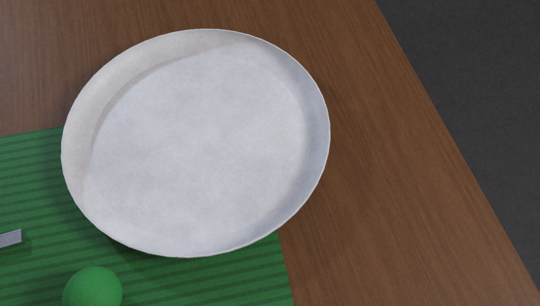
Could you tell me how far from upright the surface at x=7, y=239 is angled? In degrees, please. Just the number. 90
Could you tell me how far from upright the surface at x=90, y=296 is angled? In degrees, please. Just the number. 68
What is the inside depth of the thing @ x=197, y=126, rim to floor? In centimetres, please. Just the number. 1.6
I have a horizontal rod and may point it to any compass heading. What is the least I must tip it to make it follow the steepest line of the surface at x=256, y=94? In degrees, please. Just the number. 0
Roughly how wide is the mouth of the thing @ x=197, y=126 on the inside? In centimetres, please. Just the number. 23.0
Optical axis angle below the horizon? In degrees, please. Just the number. 61
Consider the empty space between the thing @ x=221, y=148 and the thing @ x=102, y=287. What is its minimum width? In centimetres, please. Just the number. 2.1
